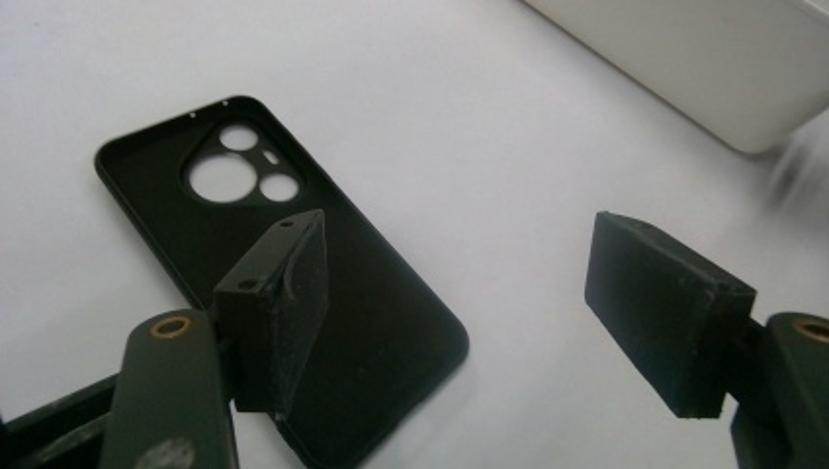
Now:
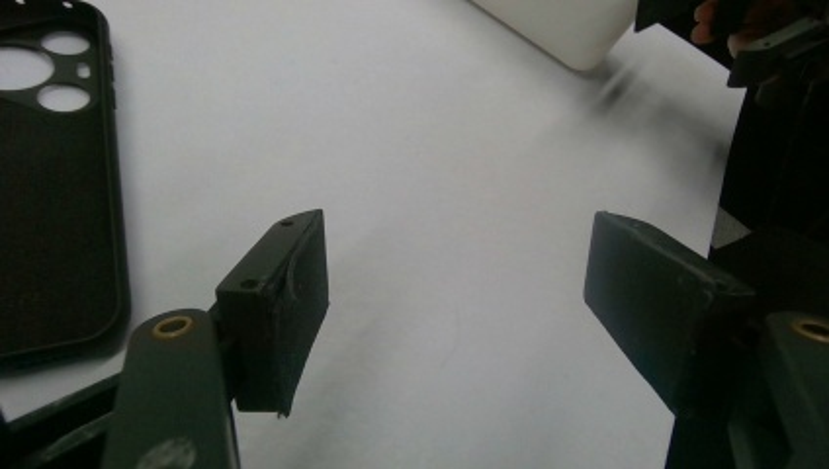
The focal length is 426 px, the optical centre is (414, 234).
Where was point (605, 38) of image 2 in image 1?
[789, 124]
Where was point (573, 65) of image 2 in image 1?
[738, 146]
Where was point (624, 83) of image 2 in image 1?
[796, 164]
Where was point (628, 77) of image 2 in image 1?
[800, 156]
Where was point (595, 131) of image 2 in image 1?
[769, 230]
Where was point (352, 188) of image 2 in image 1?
[533, 309]
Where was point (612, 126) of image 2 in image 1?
[788, 221]
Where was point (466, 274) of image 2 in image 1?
[651, 414]
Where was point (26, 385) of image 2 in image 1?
out of view
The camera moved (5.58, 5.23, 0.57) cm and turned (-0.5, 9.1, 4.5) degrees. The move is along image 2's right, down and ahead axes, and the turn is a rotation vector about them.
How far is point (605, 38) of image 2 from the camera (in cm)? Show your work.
In image 1: (789, 124)
Lens distortion: small
Corrected for the turn = (789, 124) rotated by (0.5, -9.1, -4.5) degrees = (675, 109)
Disparity in y = 109 - 38 = 71 px
Pixels from centre = 109 - 234 = -125 px
Depth = (focal length * move down - pixels from centre * move ahead) / disparity = (426 * 5.23 - (-125) * 0.57) / 71 = (2227.98 - (-71.25)) / 71 = 2299.23 / 71 = 32.4 cm
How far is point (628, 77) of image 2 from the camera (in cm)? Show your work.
In image 1: (800, 156)
Lens distortion: small
Corrected for the turn = (800, 156) rotated by (0.5, -9.1, -4.5) degrees = (686, 137)
Disparity in y = 137 - 77 = 60 px
Pixels from centre = 137 - 234 = -97 px
Depth = (focal length * move down - pixels from centre * move ahead) / disparity = (426 * 5.23 - (-97) * 0.57) / 60 = (2227.98 - (-55.29)) / 60 = 2283.27 / 60 = 38.1 cm
